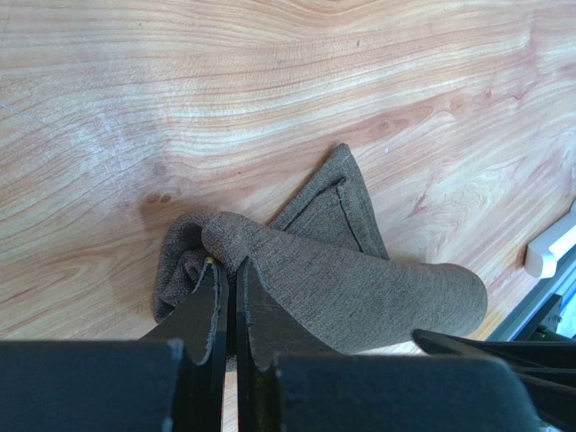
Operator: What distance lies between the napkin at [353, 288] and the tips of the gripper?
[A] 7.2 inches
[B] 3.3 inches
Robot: B
